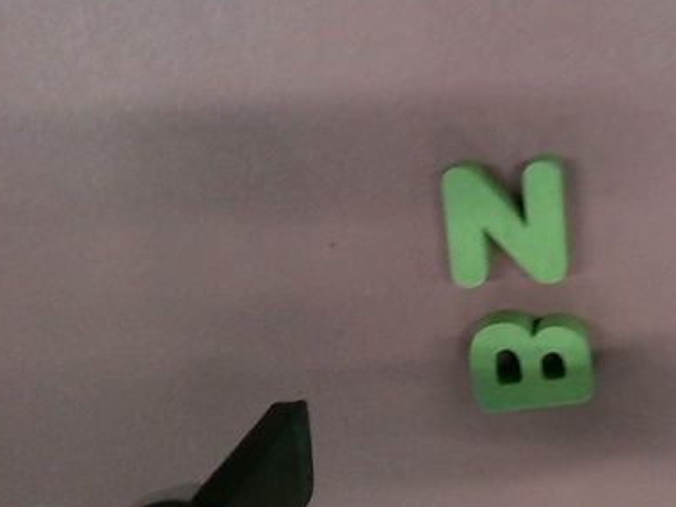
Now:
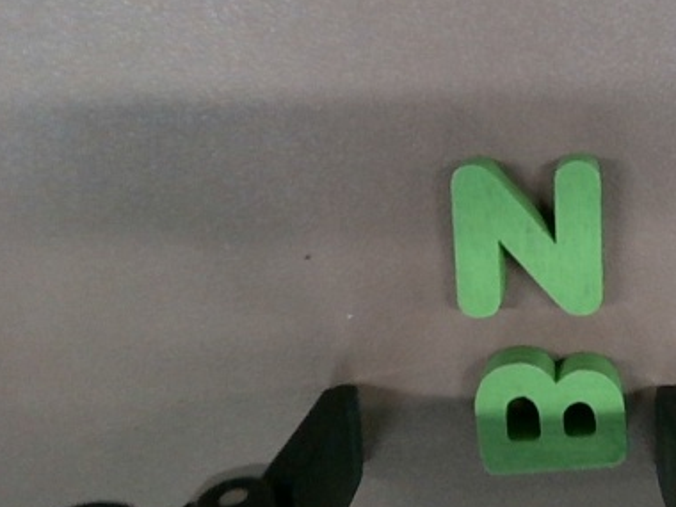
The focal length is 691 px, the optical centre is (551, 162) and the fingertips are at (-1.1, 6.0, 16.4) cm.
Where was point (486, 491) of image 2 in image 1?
[482, 426]
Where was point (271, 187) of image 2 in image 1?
[302, 189]
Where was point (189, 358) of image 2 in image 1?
[242, 328]
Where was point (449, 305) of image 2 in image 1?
[445, 279]
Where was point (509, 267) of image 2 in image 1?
[492, 248]
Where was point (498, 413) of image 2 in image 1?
[488, 363]
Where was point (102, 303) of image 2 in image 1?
[172, 285]
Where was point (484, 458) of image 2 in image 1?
[479, 399]
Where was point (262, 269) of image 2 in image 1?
[297, 256]
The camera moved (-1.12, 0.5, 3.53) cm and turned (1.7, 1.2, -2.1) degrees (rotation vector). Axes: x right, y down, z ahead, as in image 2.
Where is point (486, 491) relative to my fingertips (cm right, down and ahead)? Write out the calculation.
Same point in image 1: (482, 426)
Lens distortion: small
With the camera's turn undone = (482, 426) rotated by (-1.7, -1.2, 2.1) degrees = (456, 447)
Disparity in y = 447 − 491 = -44 px
Pixels from centre = 447 − 162 = 285 px
Depth = (focal length × move down − pixels from centre × move ahead) / disparity = (691 × 0.5 − 285 × 3.53) / (-44) = (345.5 − 1006.05) / (-44) = -660.55 / (-44) = 15.0 cm
Right of the camera = (x − centre x) × depth / focal length = (486 − 551) × 15.0 / 691 = -1.4 cm
Down from the camera = (y − centre y) × depth / focal length = (491 − 162) × 15.0 / 691 = 7.1 cm
From the fingertips = (right, down, depth) − fingertips = (-1.4, 7.1, 15.0) − (-1.1, 6.0, 16.4) = (-0.3, 1.1, -1.4) cm
Is that point where the fingertips would close? maybe
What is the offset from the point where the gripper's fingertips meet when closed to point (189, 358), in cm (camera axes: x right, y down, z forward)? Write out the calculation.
Same point in image 1: (242, 328)
Lens distortion: small
With the camera's turn undone = (242, 328) rotated by (-1.7, -1.2, 2.1) degrees = (216, 340)
Disparity in x = 216 − 189 = 27 px
Pixels from centre = 216 − 551 = -335 px
Depth = (focal length × move right − pixels from centre × move ahead) / disparity = (691 × (-1.12) − (-335) × 3.53) / 27 = (-773.92 − (-1182.55)) / 27 = 408.63 / 27 = 15.1 cm
Right of the camera = (x − centre x) × depth / focal length = (189 − 551) × 15.1 / 691 = -7.9 cm
Down from the camera = (y − centre y) × depth / focal length = (358 − 162) × 15.1 / 691 = 4.3 cm
From the fingertips = (right, down, depth) − fingertips = (-7.9, 4.3, 15.1) − (-1.1, 6.0, 16.4) = (-6.8, -1.7, -1.3) cm
Is that point where the fingertips would close? no
